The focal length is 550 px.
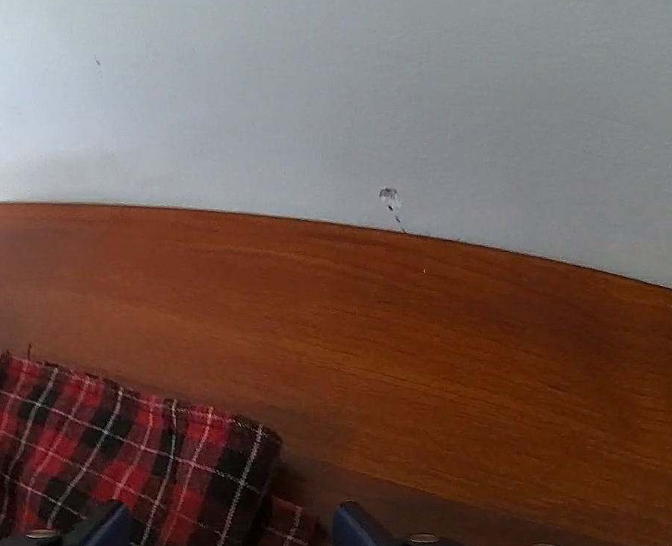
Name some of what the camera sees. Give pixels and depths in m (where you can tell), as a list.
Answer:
- plaid cloth (121,455)
- tabletop (462,344): 0.204 m

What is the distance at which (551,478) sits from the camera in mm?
165

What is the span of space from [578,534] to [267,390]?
125 millimetres

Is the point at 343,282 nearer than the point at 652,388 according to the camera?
No

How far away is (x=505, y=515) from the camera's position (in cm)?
15.9

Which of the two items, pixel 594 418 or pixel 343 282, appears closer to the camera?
pixel 594 418

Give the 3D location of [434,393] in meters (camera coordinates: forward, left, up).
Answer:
(0.193, -0.036, -0.042)

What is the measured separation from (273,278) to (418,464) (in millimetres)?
105

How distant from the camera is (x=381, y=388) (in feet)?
0.651

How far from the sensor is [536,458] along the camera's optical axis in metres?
0.170

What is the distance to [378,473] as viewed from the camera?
178 mm

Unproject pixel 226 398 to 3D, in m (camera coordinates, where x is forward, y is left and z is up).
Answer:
(0.207, 0.042, -0.048)

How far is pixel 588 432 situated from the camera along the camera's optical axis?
173mm

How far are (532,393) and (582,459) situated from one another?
0.030 metres

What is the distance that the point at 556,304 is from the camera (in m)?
0.208

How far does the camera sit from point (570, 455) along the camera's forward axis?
16.9 centimetres
